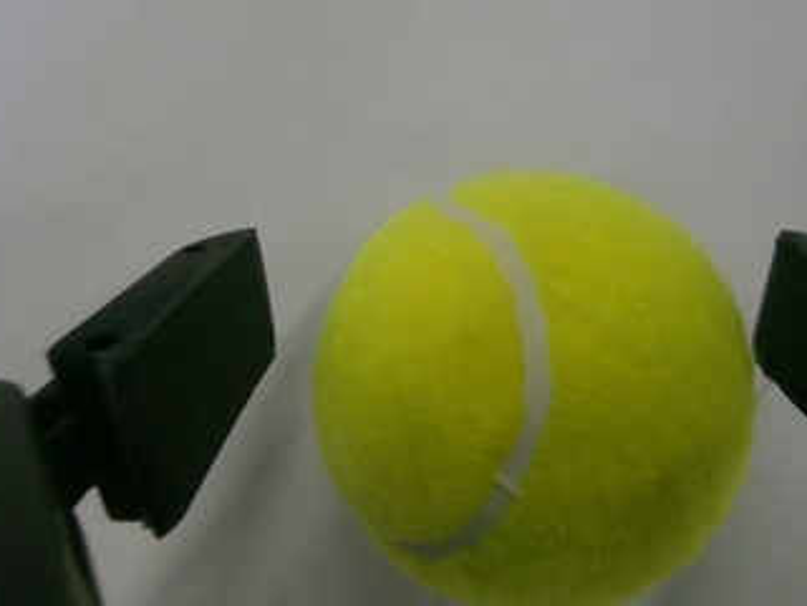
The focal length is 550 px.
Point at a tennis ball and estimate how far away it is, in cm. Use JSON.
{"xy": [533, 377], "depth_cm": 5.6}
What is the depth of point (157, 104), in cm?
12.2
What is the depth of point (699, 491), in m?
0.06
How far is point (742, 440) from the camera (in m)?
0.07
